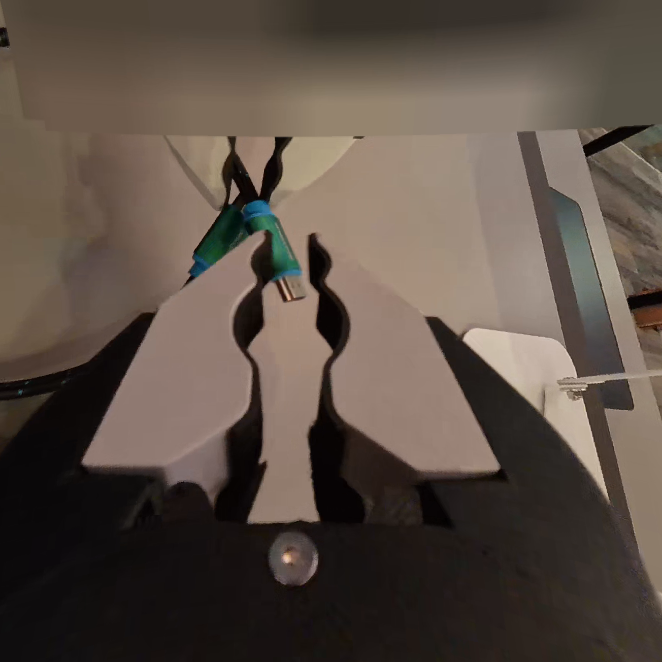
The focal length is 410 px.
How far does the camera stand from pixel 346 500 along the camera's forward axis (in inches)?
9.31

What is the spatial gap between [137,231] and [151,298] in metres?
0.035

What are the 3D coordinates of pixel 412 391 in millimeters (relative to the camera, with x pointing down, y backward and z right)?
(10, -80, 14)

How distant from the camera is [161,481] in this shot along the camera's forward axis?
0.209ft

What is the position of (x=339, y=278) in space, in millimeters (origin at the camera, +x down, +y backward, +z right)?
(-15, -107, 2)

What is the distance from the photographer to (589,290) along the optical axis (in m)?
0.498

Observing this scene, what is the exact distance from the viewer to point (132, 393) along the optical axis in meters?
0.074

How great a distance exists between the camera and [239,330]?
0.093 metres

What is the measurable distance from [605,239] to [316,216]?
1.587 ft

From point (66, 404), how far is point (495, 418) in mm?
76

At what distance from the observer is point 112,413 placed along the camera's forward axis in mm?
70

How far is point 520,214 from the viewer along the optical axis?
17.44 inches

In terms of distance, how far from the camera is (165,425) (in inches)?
2.75

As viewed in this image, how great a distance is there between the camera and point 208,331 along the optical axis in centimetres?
8.8

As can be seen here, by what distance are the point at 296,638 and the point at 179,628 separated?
0.041ft

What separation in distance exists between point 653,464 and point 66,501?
0.569 metres

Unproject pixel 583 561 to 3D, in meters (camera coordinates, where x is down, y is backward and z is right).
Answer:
(0.029, -0.062, 0.032)
